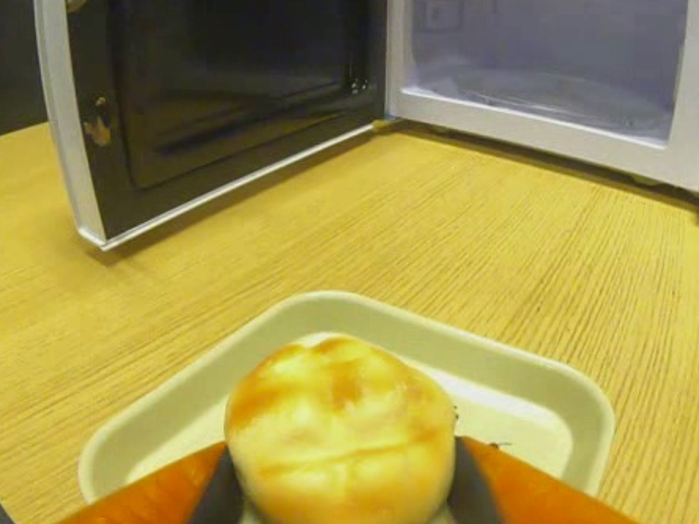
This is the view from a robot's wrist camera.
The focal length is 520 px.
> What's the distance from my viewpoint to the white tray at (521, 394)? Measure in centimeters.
18.7 centimeters.
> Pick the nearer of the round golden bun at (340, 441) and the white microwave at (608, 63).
The round golden bun.
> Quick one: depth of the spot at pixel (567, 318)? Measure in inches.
9.2 inches.
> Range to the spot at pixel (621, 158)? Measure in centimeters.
37.5 centimeters.
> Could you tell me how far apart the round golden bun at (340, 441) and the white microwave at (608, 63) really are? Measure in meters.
0.400 meters.
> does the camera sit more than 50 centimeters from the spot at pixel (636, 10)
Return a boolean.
False
